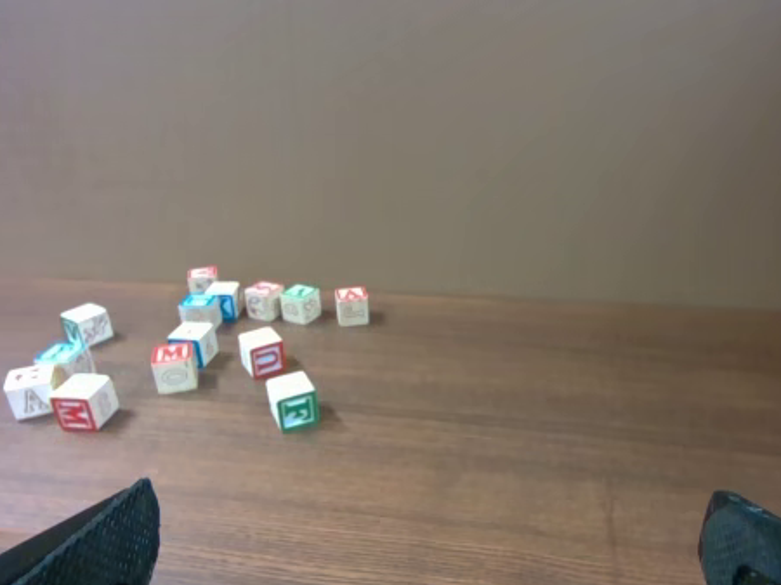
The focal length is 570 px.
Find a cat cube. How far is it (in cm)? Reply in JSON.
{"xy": [82, 400], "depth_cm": 40.5}
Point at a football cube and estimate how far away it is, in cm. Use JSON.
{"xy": [32, 381], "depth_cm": 42.0}
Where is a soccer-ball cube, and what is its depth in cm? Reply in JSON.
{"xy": [170, 356], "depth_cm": 45.8}
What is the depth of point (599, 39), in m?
0.511
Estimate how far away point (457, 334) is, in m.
0.553
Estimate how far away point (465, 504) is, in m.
0.351
